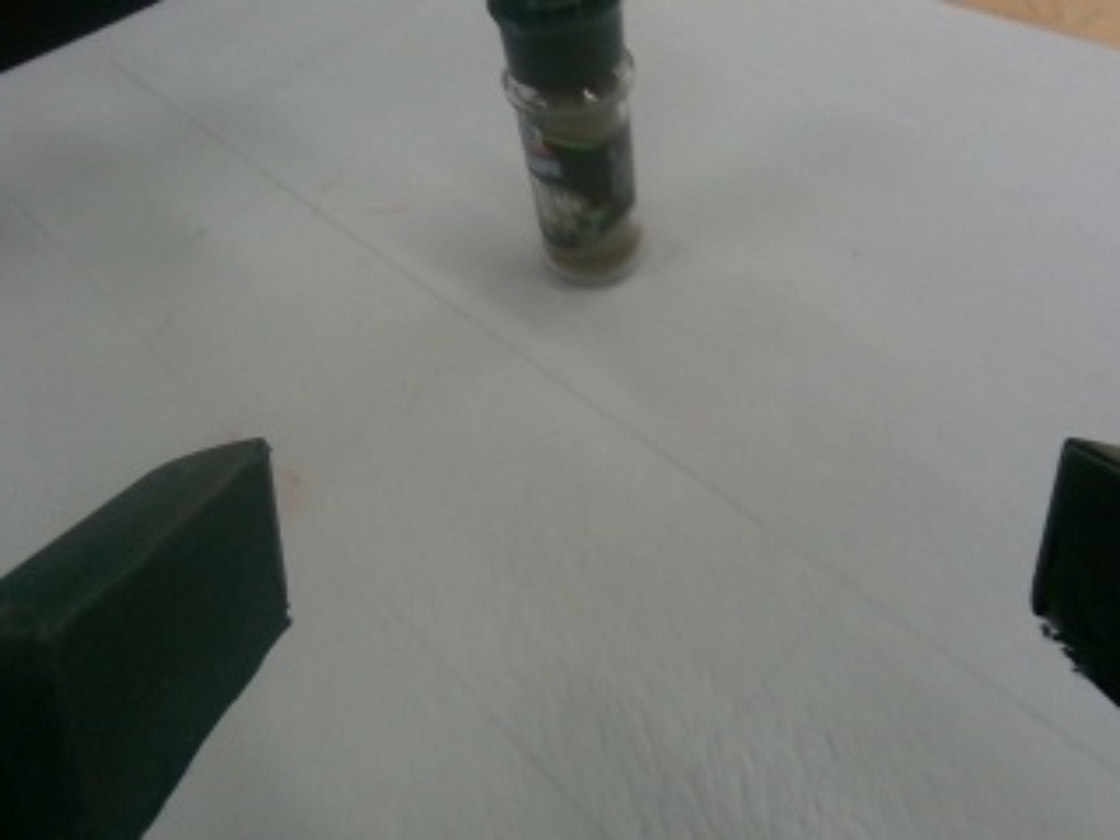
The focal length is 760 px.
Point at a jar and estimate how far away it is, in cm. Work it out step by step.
Position in the image: (575, 166)
Endpoints: (524, 146), (630, 126)
Size in pixels = sqrt((630 - 524)**2 + (146 - 126)**2) = 108 px
Actual size ~ 3.5 cm
Distance = focal length * actual size / size in pixels = 760 * 3.5 / 108 = 24.6 cm
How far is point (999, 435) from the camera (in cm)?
23.5
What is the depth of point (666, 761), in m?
0.191
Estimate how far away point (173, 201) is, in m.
0.357
